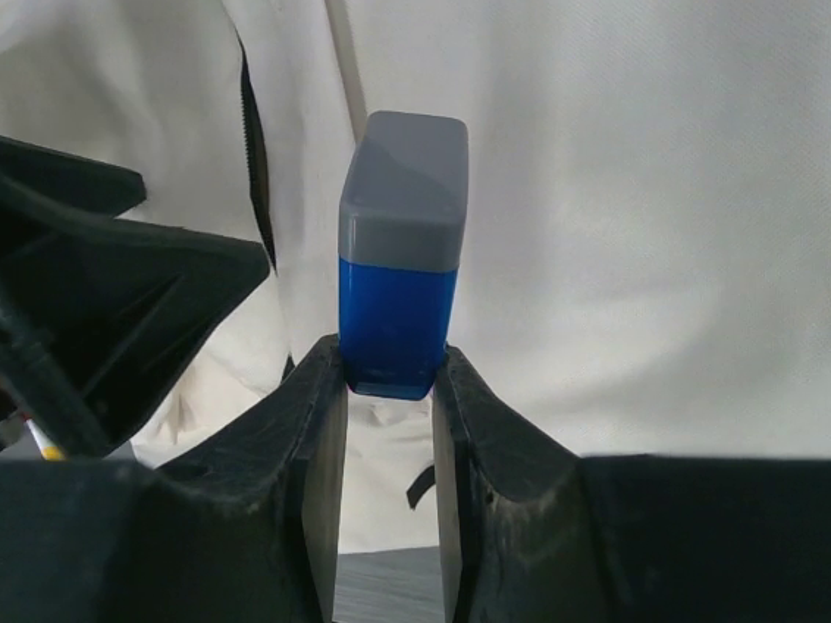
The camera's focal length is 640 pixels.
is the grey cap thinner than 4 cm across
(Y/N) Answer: Y
